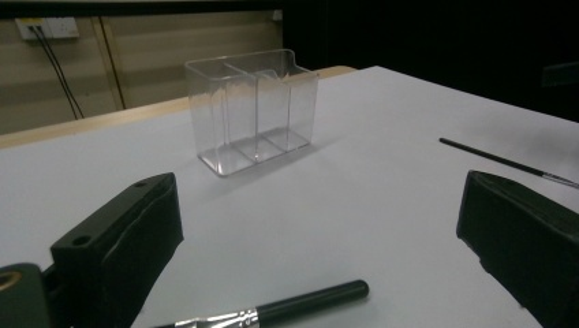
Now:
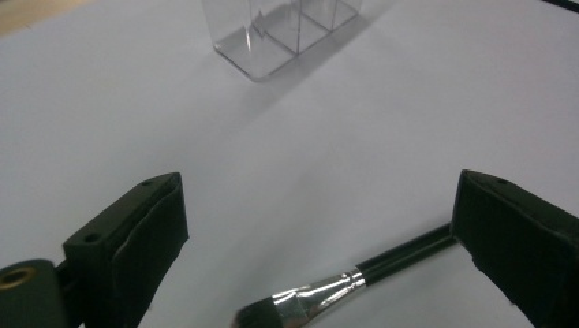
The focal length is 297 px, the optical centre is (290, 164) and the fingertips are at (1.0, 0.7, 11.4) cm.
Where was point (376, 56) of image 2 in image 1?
[317, 169]
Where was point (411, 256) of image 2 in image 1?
[306, 304]
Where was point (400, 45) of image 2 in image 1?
[337, 164]
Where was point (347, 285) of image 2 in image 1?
[241, 322]
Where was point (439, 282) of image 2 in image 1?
out of view
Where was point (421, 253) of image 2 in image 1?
[319, 304]
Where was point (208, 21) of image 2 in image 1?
[195, 137]
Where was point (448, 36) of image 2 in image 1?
[376, 161]
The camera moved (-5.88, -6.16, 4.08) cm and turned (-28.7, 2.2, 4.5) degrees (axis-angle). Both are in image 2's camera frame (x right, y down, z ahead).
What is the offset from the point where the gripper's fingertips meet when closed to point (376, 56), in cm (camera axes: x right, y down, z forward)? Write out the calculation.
In image 1: (317, 169)
Lens distortion: small
Without the rotation = (317, 169) rotated by (28.7, -2.2, -4.5) degrees = (302, 6)
Parallax in x = 302 - 376 = -74 px
Pixels from centre = 302 - 290 = 12 px
Depth = (focal length × move right - pixels from centre × move ahead) / parallax = (297 × (-5.88) - 12 × 4.08) / (-74) = (-1746.36 - 48.96) / (-74) = -1795.32 / (-74) = 24.3 cm
Right of the camera = (x - centre x) × depth / focal length = (376 - 290) × 24.3 / 297 = 7.0 cm
Down from the camera = (y - centre y) × depth / focal length = (56 - 164) × 24.3 / 297 = -8.8 cm
From the fingertips = (right, down, depth) - fingertips = (7.0, -8.8, 24.3) - (1.0, 0.7, 11.4) = (6.0, -9.5, 12.9) cm
If I closed now, would that point be between the fingertips? no
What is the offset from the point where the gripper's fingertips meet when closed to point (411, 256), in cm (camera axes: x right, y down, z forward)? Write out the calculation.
In image 1: (306, 304)
Lens distortion: small
Without the rotation = (306, 304) rotated by (28.7, -2.2, -4.5) degrees = (298, 145)
Parallax in x = 298 - 411 = -113 px
Pixels from centre = 298 - 290 = 8 px
Depth = (focal length × move right - pixels from centre × move ahead) / parallax = (297 × (-5.88) - 8 × 4.08) / (-113) = (-1746.36 - 32.64) / (-113) = -1779 / (-113) = 15.7 cm
Right of the camera = (x - centre x) × depth / focal length = (411 - 290) × 15.7 / 297 = 6.4 cm
Down from the camera = (y - centre y) × depth / focal length = (256 - 164) × 15.7 / 297 = 4.9 cm
From the fingertips = (right, down, depth) - fingertips = (6.4, 4.9, 15.7) - (1.0, 0.7, 11.4) = (5.4, 4.2, 4.3) cm
If I closed now, would that point be between the fingertips? no
